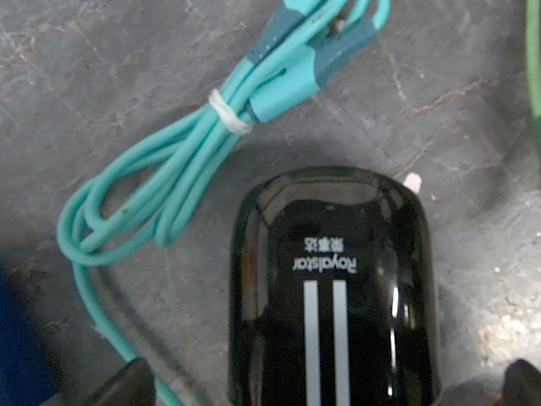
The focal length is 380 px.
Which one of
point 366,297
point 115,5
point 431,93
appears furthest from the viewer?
point 115,5

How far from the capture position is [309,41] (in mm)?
102

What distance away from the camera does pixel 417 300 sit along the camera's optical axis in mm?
95

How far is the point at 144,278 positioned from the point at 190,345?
0.084 ft

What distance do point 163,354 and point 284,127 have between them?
0.080 m

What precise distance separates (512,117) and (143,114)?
0.122 metres

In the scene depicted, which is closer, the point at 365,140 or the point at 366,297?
the point at 366,297

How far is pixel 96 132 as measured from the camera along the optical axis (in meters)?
0.140

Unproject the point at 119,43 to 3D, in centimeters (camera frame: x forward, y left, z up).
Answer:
(13.6, 5.1, 5.2)

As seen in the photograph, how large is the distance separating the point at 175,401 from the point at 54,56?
0.379ft

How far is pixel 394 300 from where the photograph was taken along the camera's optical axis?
0.306 feet

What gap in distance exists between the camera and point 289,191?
9.8 cm

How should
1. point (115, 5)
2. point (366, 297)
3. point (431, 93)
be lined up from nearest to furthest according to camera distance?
point (366, 297) → point (431, 93) → point (115, 5)

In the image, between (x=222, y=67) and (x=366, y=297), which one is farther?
(x=222, y=67)

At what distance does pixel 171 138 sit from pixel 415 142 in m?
0.076

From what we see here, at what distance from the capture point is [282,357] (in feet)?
0.314

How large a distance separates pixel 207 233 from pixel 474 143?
0.299ft

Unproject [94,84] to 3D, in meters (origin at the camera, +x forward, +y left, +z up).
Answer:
(0.139, 0.059, 0.039)

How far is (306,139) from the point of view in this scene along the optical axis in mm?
123

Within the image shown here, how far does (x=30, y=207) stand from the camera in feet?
0.481

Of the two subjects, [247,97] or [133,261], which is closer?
[247,97]

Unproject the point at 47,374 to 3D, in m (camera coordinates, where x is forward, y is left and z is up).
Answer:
(0.138, 0.068, -0.049)

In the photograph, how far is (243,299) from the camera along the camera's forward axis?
10.1cm
